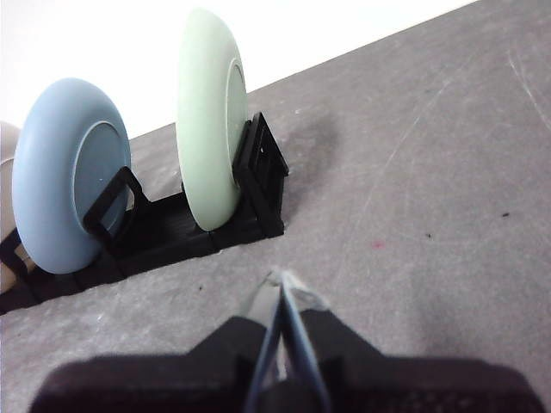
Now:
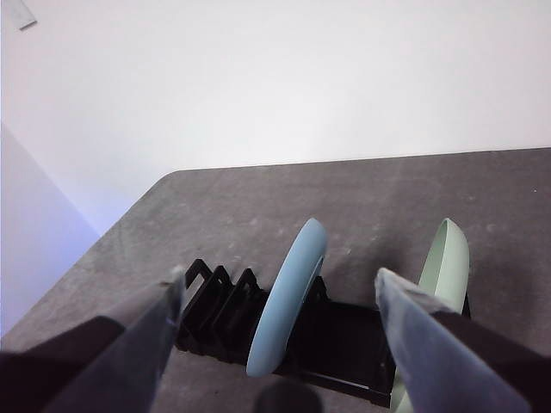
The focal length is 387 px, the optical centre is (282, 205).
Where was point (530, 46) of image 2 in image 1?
out of view
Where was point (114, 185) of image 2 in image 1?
out of view
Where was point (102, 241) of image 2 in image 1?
out of view
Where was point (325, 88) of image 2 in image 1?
[126, 43]
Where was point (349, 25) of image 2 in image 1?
out of view
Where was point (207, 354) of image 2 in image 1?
[11, 308]
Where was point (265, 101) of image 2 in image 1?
[70, 74]
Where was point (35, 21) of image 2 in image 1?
out of view
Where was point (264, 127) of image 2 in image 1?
hidden
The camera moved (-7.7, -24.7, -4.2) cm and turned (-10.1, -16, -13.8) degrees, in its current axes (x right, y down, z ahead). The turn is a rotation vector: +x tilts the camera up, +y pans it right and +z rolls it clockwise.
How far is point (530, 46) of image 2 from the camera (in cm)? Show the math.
Same point in image 1: out of view, so can't triangulate
Depth by eye: about 56.5 cm
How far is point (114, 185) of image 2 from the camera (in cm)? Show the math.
Same point in image 1: out of view, so can't triangulate
Depth by eye: about 129.7 cm
